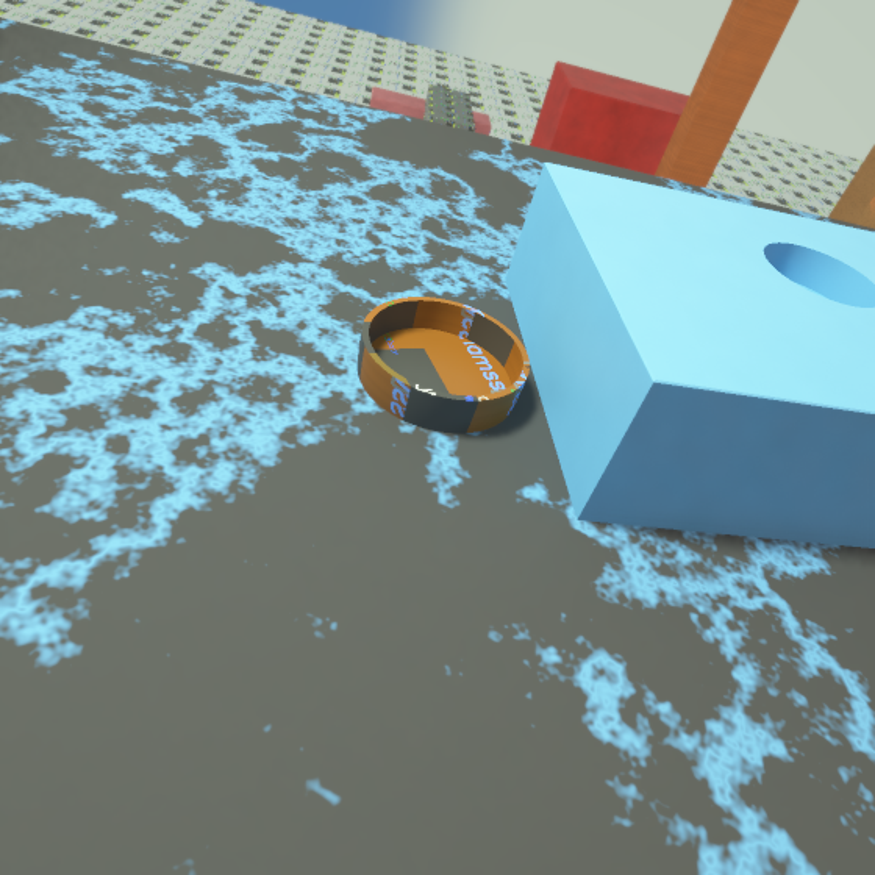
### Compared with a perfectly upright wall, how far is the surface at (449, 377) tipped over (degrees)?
Approx. 90°

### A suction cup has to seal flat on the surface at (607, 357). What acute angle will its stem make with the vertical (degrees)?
Approx. 90°

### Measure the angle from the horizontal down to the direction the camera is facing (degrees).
Approx. 40°

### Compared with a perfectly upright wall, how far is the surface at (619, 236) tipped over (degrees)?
Approx. 90°

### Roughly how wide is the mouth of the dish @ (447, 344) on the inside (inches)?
Approx. 2 inches

